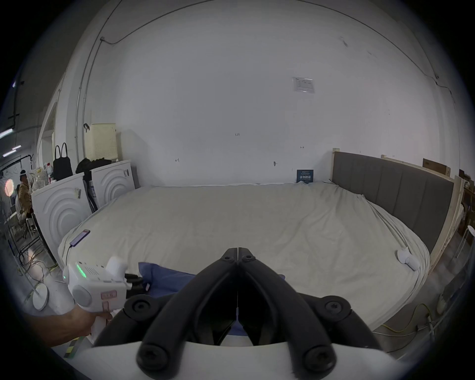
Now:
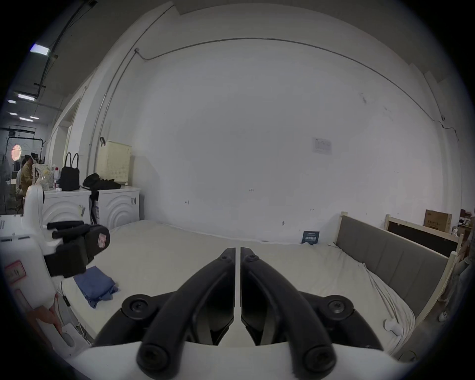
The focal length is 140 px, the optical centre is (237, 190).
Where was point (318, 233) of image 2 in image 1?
[312, 171]
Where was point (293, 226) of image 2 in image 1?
[284, 166]
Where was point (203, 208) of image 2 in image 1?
[193, 161]
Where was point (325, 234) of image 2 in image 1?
[320, 172]
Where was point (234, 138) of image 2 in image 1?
[212, 89]
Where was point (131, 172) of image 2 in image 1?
[119, 148]
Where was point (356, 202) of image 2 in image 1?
[347, 140]
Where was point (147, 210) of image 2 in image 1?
[141, 178]
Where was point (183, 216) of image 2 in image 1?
[176, 174]
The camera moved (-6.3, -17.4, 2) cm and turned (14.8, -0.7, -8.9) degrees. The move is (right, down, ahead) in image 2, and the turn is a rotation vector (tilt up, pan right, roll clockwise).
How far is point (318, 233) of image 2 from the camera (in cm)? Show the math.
Match in image 1: (312, 171)
Lens distortion: too large to triangulate
Depth ≈ 122.0 cm
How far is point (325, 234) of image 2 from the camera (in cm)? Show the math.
Match in image 1: (320, 172)
Lens distortion: too large to triangulate
Depth ≈ 120.4 cm
